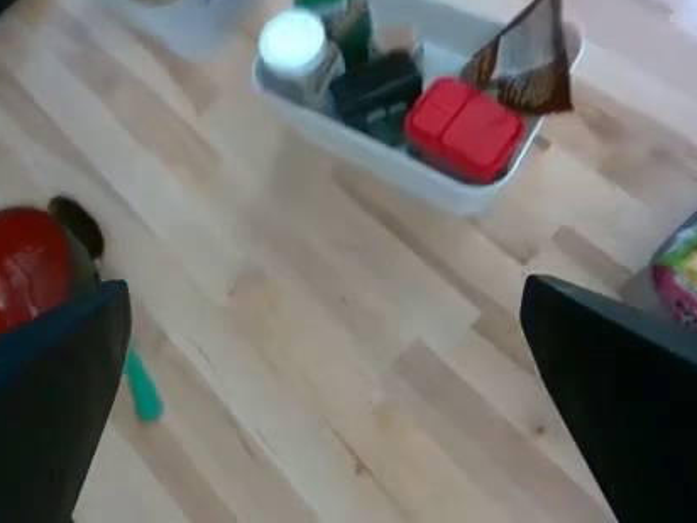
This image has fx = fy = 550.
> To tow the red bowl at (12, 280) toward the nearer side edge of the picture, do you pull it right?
No
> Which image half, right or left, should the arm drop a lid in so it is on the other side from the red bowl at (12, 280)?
Right
